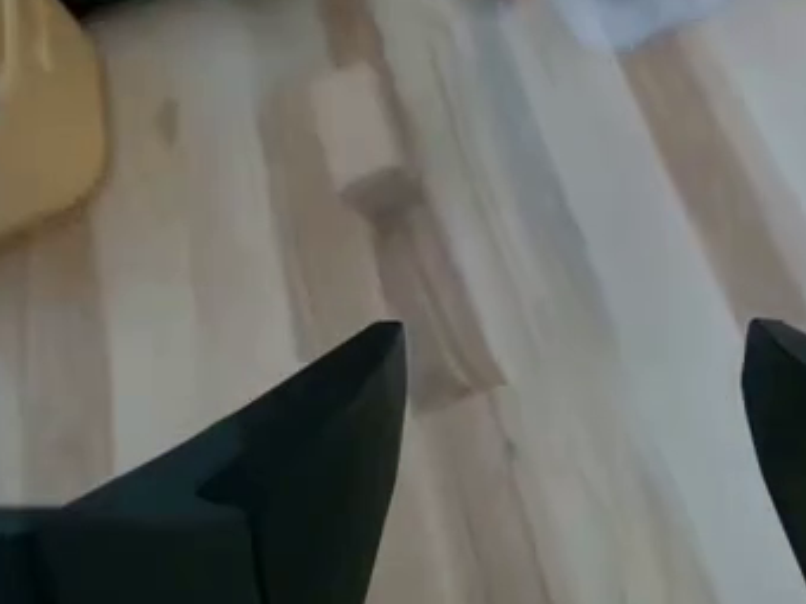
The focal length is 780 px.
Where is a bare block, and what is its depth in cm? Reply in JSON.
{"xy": [361, 131], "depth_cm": 33.3}
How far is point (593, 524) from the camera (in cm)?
27.3
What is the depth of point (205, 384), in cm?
33.1
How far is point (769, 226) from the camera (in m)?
0.304
